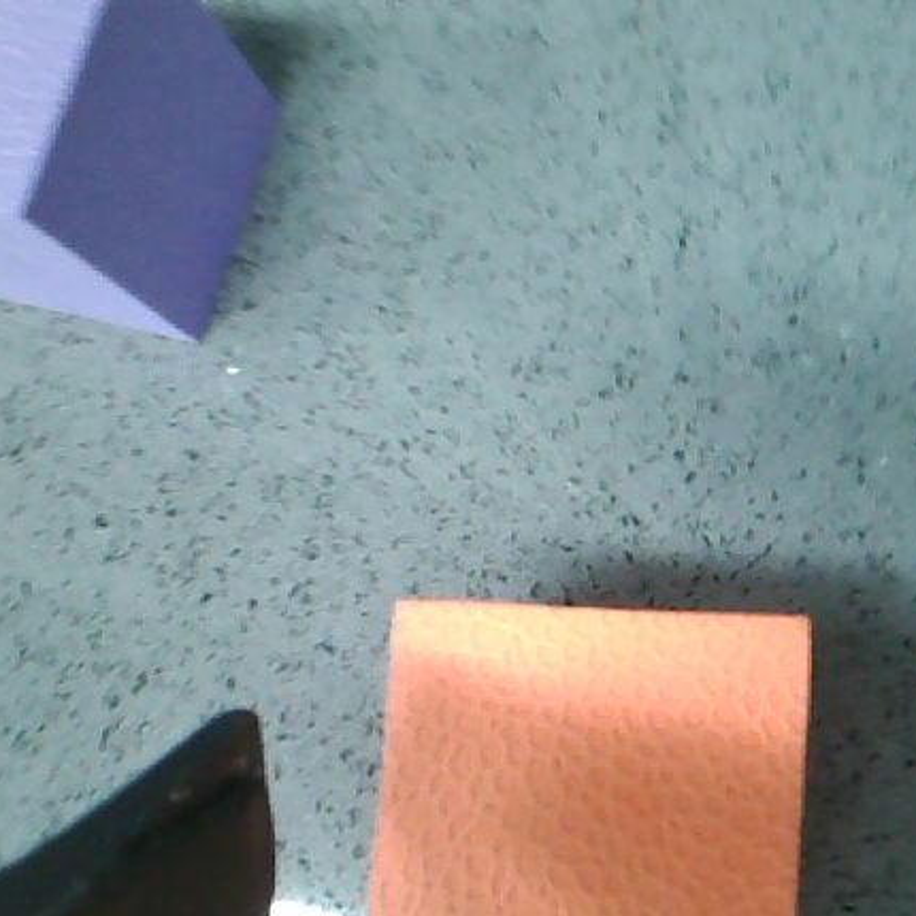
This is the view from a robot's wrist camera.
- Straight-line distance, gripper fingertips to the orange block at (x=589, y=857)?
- Roughly 3.0 centimeters.
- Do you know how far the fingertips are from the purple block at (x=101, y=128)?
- Roughly 14.8 centimeters.
